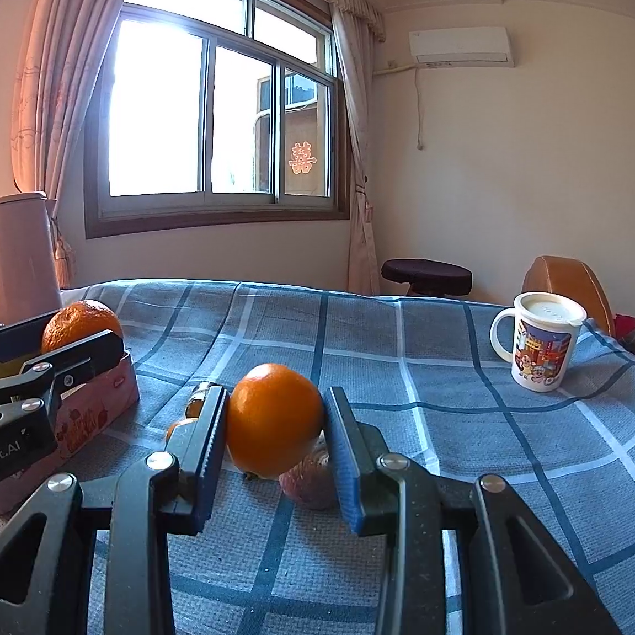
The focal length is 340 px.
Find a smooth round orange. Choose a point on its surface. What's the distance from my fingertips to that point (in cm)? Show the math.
Where the fingertips would meet: pixel (275, 401), depth ≈ 12.9 cm
Smooth round orange: pixel (276, 410), depth ≈ 10.2 cm
Ahead = object depth - fingertip depth = 10.2 - 12.9 = -2.7 cm
Right of the fingertips ≈ 0.0 cm
Down from the fingertips ≈ -0.5 cm
Total distance = √(ahead² + right² + down²) = √((-2.7)² + 0.0² + (-0.5)²) = 2.7 cm
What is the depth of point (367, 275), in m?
2.420
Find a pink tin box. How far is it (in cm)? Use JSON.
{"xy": [92, 405], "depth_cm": 24.9}
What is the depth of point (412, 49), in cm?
182.5
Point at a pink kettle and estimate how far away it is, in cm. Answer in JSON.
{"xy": [16, 258], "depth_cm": 38.8}
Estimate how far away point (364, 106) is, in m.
2.031
